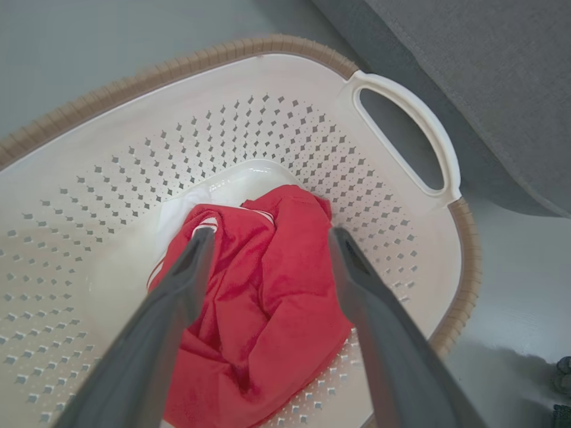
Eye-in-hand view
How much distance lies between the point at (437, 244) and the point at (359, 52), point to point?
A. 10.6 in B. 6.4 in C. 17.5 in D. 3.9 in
A. 10.6 in
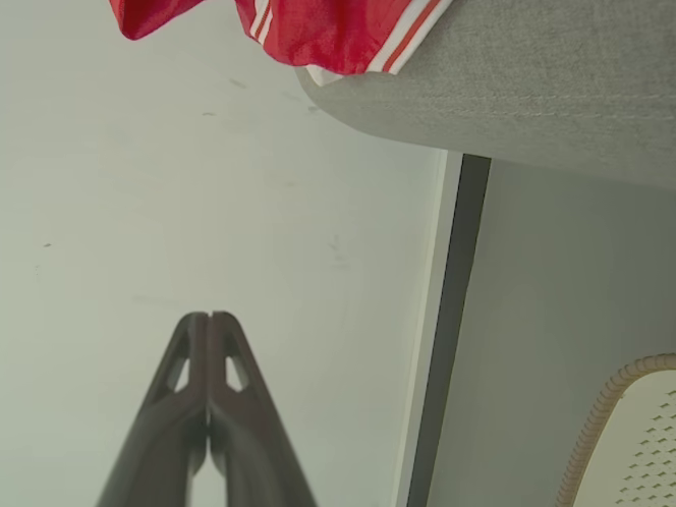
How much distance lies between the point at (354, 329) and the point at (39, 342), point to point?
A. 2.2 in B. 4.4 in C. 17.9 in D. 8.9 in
C. 17.9 in
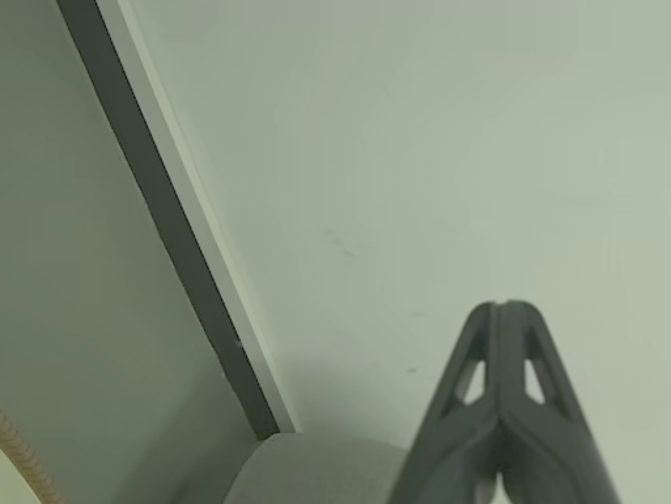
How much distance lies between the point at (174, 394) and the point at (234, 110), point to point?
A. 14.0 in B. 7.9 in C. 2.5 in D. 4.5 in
A. 14.0 in
